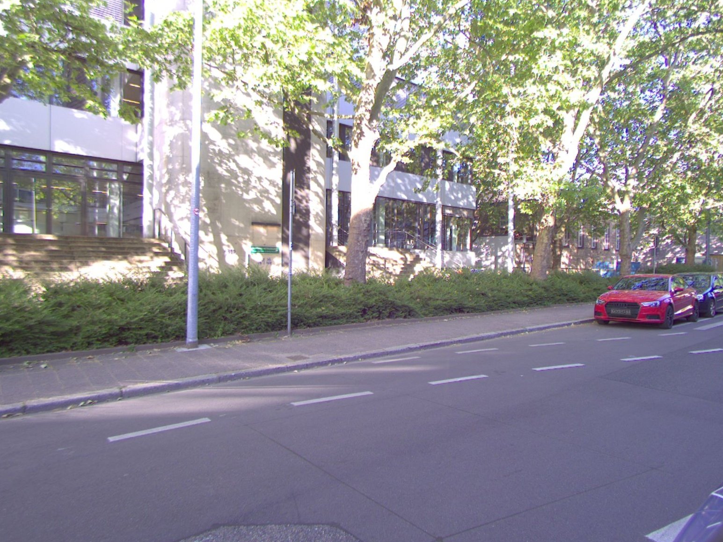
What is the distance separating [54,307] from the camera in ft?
26.0

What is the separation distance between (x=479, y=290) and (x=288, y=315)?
7.15 m

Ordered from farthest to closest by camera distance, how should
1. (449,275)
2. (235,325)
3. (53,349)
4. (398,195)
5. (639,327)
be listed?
(398,195) > (449,275) > (639,327) > (235,325) > (53,349)

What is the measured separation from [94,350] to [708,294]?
17.4 m

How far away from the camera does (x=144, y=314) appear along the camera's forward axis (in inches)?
313

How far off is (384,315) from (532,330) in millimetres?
3718

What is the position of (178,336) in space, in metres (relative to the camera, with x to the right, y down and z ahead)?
(-3.23, 1.10, 8.13)

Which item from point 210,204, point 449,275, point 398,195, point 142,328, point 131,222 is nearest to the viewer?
point 142,328

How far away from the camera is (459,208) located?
33734 mm

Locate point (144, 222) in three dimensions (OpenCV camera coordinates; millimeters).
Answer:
(-7558, -1616, 16049)

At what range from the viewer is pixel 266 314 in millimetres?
9202

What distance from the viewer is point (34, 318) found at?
265 inches

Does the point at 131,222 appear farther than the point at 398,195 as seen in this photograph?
No

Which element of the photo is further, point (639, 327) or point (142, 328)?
point (639, 327)

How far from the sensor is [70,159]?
72.0 feet

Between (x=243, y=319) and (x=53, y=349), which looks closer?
(x=53, y=349)

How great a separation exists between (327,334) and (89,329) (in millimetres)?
4268

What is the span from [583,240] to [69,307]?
54237 millimetres

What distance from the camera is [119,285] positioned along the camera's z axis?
8.51 m

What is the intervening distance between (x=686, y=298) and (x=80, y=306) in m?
14.8

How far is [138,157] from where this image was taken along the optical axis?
19.1m

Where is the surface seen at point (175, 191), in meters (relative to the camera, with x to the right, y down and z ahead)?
(-6.61, -2.72, 16.36)

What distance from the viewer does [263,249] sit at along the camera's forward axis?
17962 millimetres
